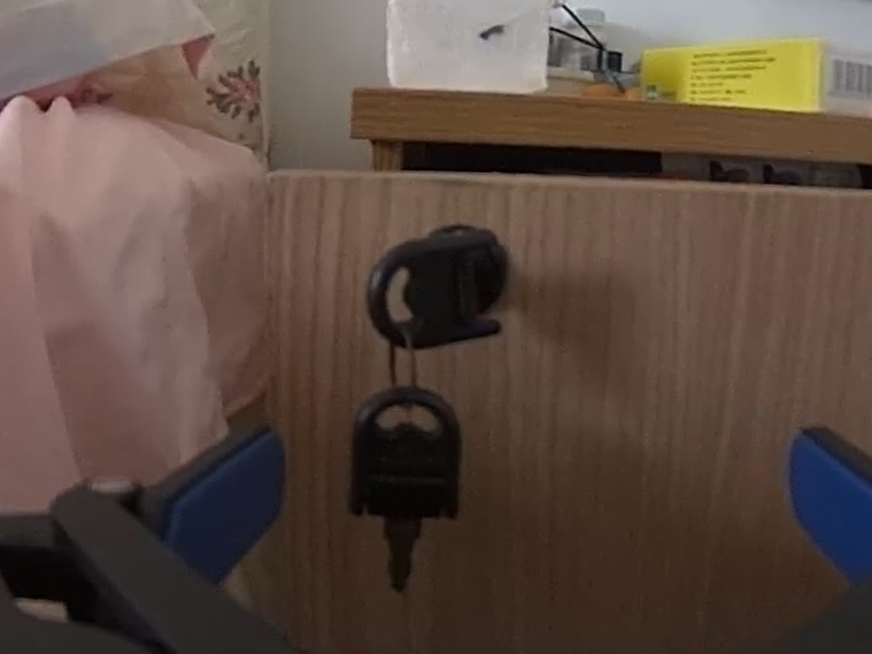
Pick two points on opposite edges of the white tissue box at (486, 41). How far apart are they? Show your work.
Physical size ≈ 9.0 cm
Opposite edges: (387, 39), (547, 43)
Apparent size = sqrt((547 - 387)^2 + (43 - 39)^2) = 160 px
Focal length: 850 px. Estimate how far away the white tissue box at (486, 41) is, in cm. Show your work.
Depth = focal length * physical size / apparent size = 850 * 9.0 / 160 = 47.8 cm
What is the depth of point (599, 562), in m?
0.225
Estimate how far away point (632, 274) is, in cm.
21.5
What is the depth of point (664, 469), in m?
0.224
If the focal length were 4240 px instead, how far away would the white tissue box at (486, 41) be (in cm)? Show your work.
Depth = focal length * physical size / apparent size = 4240 * 9.0 / 160 = 238.5 cm
